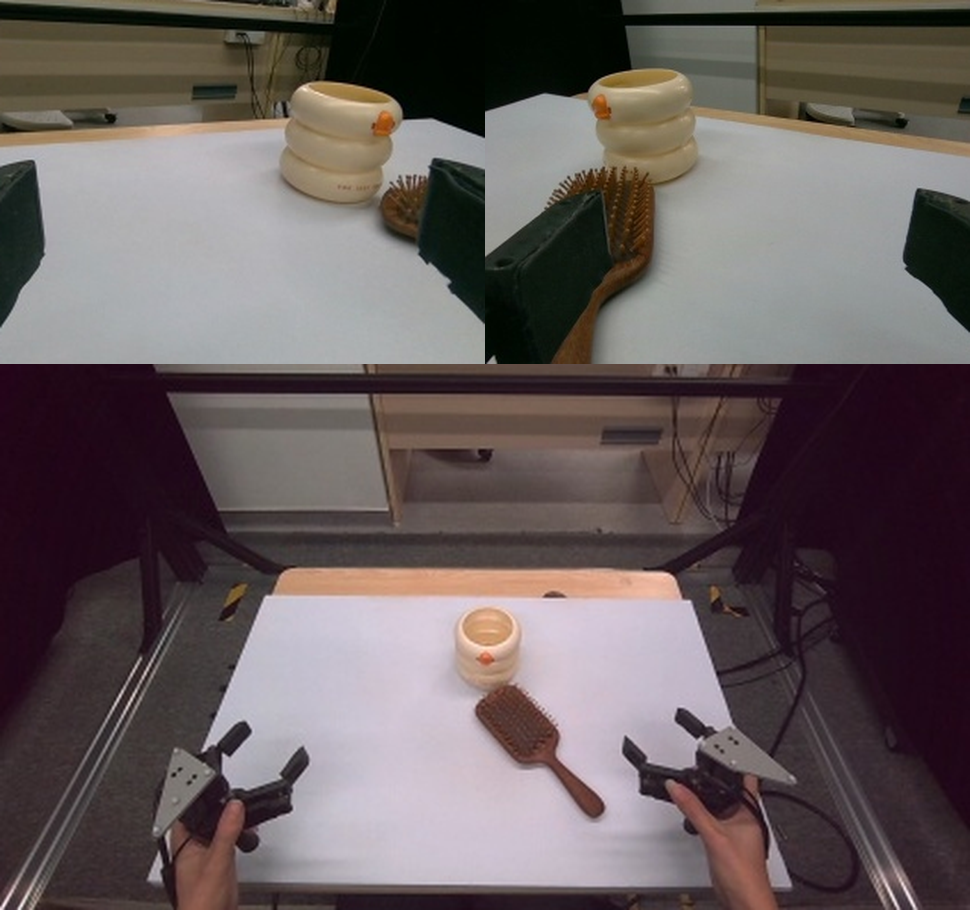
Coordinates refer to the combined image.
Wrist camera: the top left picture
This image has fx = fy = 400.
Does the holder located at (340, 142) have a width larger than 4 cm? Answer yes or no. yes
Checking: how far is the holder located at (340, 142) from my camera right now in centimetres? Just the number. 36
